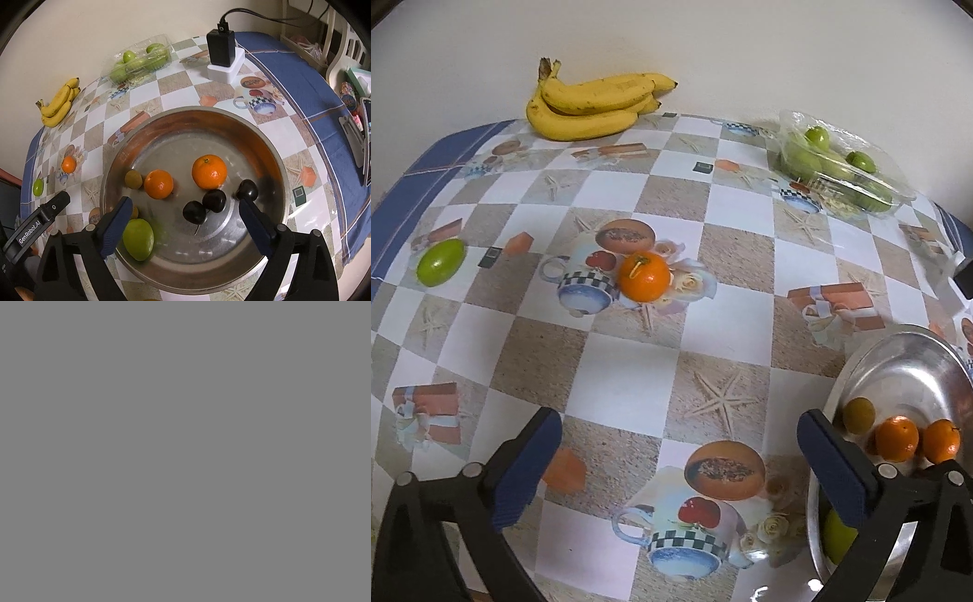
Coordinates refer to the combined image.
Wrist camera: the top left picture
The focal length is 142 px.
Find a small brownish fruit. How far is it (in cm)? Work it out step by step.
Location: (133, 179)
Edges: (133, 169), (133, 189)
Apparent size = 189 - 169 = 20 px
Physical size ≈ 2.7 cm
Depth = focal length * physical size / apparent size = 142 * 2.7 / 20 = 19.2 cm
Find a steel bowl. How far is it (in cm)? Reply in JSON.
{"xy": [162, 120], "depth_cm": 19.3}
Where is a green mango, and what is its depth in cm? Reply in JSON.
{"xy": [138, 240], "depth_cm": 13.8}
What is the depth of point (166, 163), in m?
0.20
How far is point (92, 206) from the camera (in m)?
0.20
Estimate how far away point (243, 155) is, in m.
0.17
